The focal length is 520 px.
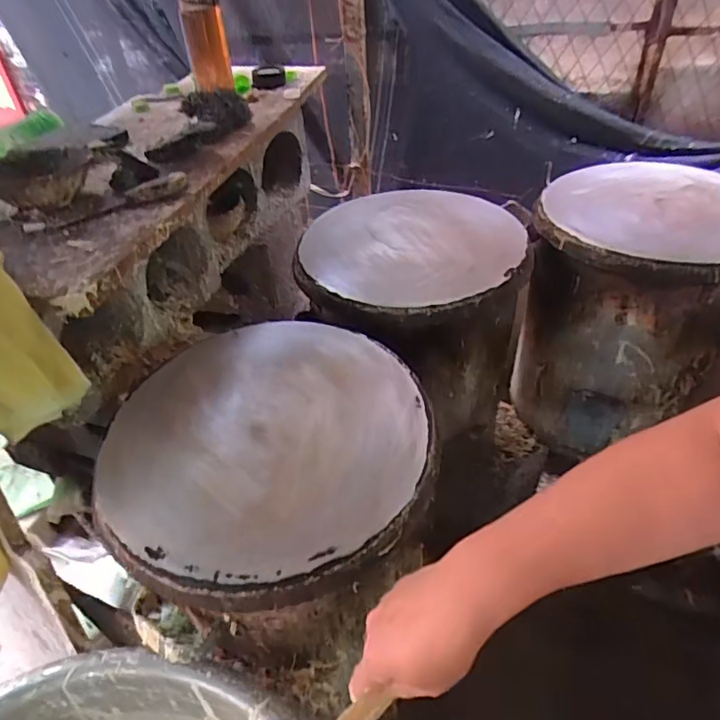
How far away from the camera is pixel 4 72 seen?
2237 mm

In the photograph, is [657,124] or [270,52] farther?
[270,52]

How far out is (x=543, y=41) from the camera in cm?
150.6

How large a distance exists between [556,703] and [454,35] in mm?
1600

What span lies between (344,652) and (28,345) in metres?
0.50

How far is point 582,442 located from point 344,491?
71.0cm

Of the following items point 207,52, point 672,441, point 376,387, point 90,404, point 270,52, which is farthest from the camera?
point 270,52

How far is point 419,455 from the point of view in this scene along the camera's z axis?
0.56m

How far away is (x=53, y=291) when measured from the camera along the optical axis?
55.0cm

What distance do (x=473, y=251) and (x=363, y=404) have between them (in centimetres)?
36.8

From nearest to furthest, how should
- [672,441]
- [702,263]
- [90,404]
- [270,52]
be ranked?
[672,441] < [90,404] < [702,263] < [270,52]

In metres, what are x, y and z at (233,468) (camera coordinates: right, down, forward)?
(-0.136, 0.116, 0.553)

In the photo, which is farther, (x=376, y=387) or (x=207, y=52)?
(x=207, y=52)

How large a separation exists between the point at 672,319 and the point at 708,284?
0.242 feet

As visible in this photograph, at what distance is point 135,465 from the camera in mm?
560

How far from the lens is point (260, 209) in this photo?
40.23 inches

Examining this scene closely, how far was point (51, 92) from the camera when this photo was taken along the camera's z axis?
2089 mm

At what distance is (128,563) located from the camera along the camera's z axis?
0.50 m

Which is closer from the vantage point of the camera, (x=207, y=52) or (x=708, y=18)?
(x=207, y=52)

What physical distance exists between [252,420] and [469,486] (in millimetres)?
660

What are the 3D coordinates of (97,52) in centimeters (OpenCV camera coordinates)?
(-97.2, -113.6, 191.7)

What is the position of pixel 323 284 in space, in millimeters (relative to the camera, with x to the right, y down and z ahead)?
(-58, -116, 813)

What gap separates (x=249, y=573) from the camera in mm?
473
